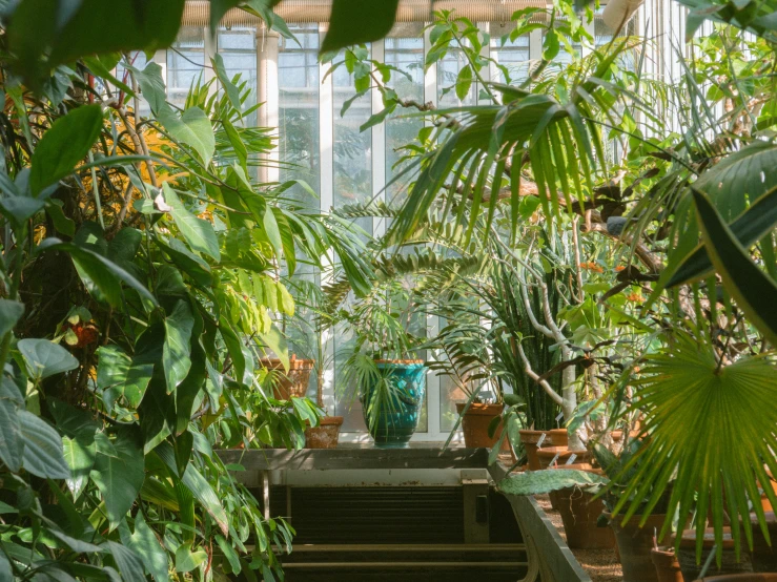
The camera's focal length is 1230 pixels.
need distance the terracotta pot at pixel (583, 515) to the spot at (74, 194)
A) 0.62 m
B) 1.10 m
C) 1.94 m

C)

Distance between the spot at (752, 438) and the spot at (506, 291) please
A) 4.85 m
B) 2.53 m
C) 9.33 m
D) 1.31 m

B)

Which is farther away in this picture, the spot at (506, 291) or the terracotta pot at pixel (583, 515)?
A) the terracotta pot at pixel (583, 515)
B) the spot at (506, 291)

B)

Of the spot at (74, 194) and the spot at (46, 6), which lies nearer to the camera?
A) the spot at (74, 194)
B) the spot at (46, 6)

B)

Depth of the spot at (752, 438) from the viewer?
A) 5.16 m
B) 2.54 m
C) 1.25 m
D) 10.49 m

B)

